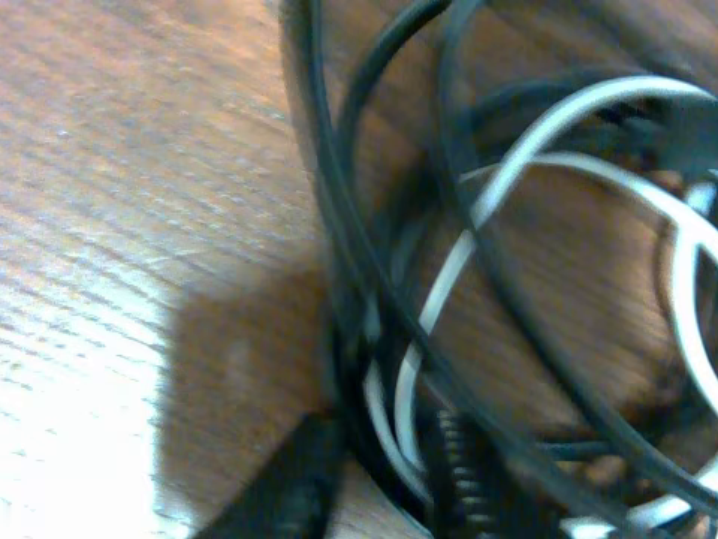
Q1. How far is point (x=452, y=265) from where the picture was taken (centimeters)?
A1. 10.1

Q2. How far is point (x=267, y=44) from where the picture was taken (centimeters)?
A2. 9.5

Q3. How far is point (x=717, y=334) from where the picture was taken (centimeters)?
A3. 11.0

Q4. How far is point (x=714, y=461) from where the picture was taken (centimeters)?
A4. 11.0

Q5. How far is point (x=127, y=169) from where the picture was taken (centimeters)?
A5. 9.2

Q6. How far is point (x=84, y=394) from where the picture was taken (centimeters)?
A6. 9.3

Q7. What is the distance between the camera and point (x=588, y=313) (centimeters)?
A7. 10.8

